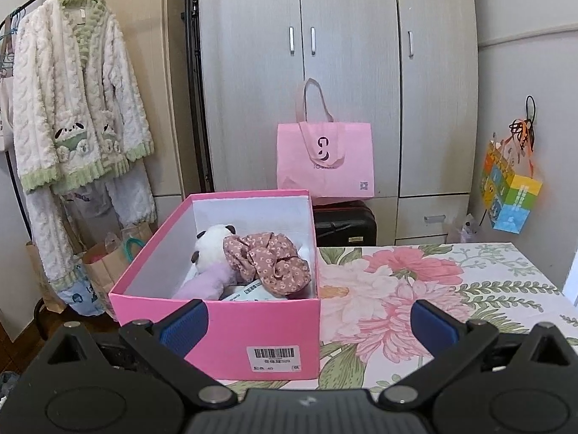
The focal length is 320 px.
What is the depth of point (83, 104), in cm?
72.8
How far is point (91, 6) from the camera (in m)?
0.668
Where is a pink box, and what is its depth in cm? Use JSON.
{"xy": [213, 360], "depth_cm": 28.2}
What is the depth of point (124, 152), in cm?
95.6
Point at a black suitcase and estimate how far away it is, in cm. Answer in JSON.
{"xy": [348, 224], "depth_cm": 97.2}
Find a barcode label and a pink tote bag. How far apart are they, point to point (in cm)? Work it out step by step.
Barcode label: at (270, 358), depth ≈ 27.9 cm
Pink tote bag: at (326, 158), depth ≈ 98.7 cm
Offset across the image ≈ 35.8 cm
Depth offset = 98.7 - 27.9 = 70.8 cm
Total distance = sqrt(offset across the image^2 + depth offset^2) = sqrt(35.8^2 + 70.8^2) = 79.3 cm
